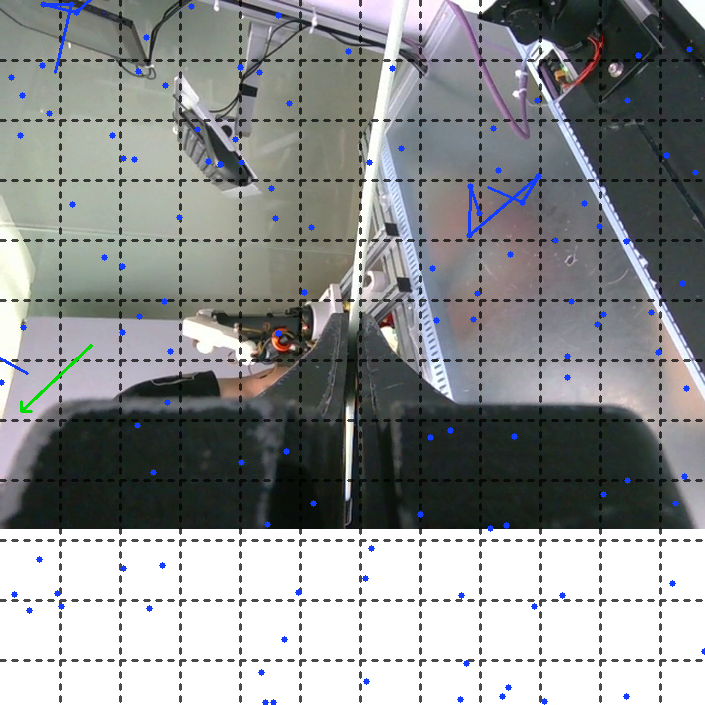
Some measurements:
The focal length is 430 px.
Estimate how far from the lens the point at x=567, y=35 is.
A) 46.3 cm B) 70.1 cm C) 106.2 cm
A) 46.3 cm
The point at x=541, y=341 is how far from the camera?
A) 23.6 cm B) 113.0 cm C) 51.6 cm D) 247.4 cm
C) 51.6 cm
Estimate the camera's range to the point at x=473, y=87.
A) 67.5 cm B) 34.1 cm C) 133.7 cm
A) 67.5 cm
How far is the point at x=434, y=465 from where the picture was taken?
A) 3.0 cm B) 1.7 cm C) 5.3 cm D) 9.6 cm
A) 3.0 cm
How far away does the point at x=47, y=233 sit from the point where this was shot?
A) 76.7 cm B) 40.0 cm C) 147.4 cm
C) 147.4 cm
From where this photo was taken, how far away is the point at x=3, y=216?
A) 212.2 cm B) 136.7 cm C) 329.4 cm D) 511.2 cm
B) 136.7 cm
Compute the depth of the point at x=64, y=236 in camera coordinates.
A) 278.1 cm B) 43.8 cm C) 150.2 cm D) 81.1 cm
C) 150.2 cm
